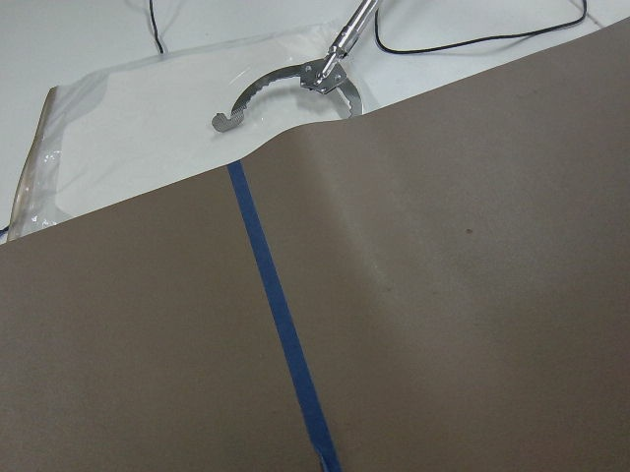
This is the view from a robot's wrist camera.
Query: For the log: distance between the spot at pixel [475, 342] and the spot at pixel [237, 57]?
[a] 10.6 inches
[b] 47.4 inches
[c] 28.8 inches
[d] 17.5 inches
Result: [d]
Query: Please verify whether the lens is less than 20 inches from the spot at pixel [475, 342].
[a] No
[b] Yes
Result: [b]
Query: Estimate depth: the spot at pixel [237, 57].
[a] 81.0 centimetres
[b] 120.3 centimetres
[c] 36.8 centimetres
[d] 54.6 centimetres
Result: [d]
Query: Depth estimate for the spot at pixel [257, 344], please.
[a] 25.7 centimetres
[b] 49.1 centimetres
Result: [a]
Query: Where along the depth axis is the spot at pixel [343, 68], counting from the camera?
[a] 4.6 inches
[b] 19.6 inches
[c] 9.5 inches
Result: [b]
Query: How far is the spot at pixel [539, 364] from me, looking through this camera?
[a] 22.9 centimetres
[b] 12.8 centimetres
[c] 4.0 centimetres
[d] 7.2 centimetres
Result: [a]
